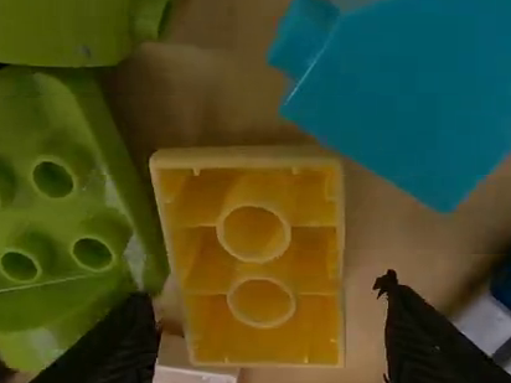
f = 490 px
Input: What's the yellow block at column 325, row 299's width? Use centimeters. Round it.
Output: Approx. 3 cm.
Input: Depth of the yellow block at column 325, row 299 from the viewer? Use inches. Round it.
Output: Approx. 4 in.
